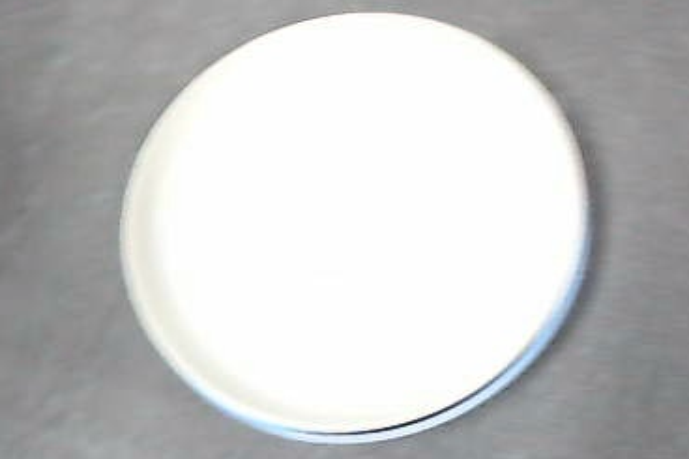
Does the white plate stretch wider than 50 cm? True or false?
False.

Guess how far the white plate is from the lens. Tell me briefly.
About 40.7 cm.

